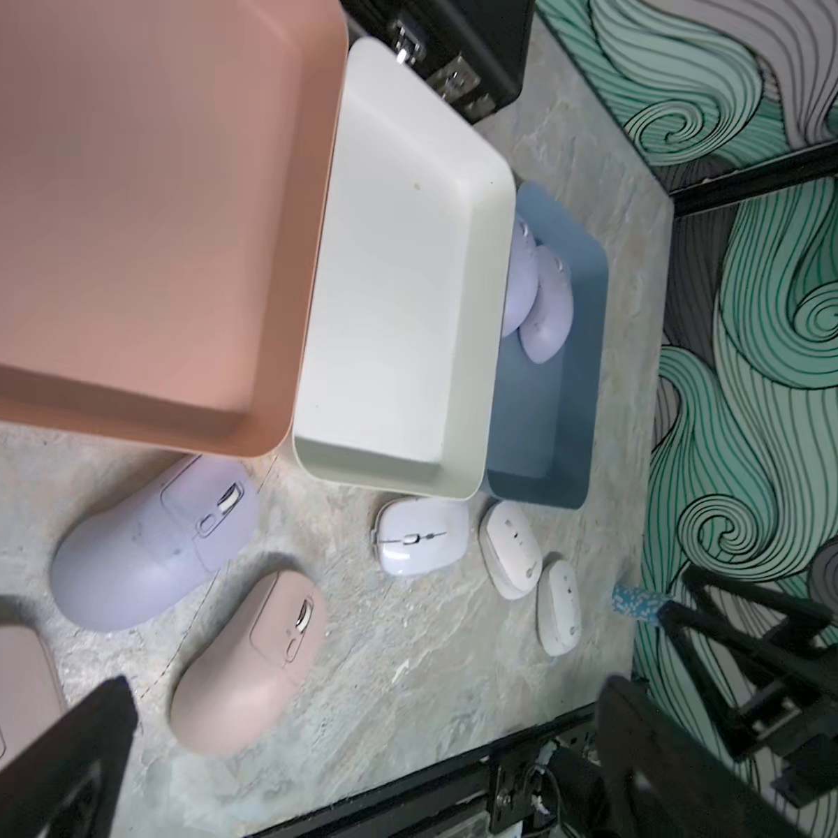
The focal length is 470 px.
Measuring the pastel pink oval wireless mouse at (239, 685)'s sideways offset from the gripper along the camera's left-to-right axis, is it positive or negative?
=> negative
Is the pastel pink oval wireless mouse lost if only the right half of the frame is kept?
=> yes
